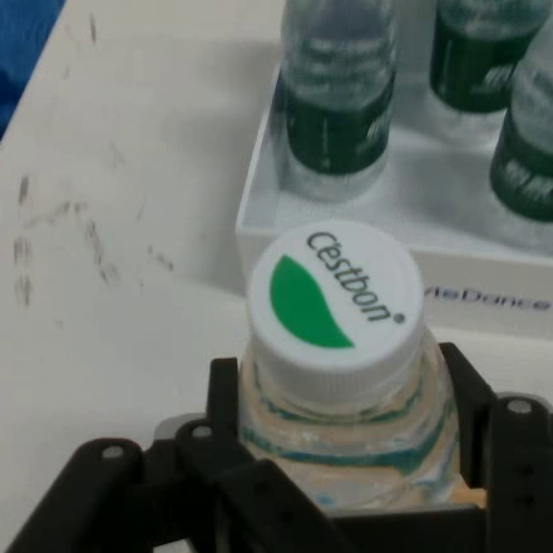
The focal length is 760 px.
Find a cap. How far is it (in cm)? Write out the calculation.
Pixel: (336, 291)
Opposite edges: (326, 222), (349, 404)
Size in the image = √((349 - 326)² + (404 - 222)²) = 183 px
Real size ≈ 3.7 cm
Depth = focal length · real size / size in the image = 760 · 3.7 / 183 = 15.4 cm
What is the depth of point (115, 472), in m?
0.132
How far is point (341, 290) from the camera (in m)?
0.143
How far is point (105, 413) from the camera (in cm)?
43.7
